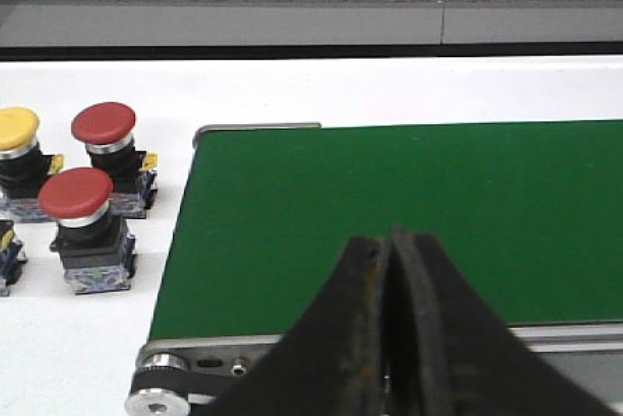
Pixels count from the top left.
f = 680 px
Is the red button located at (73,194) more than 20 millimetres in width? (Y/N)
Y
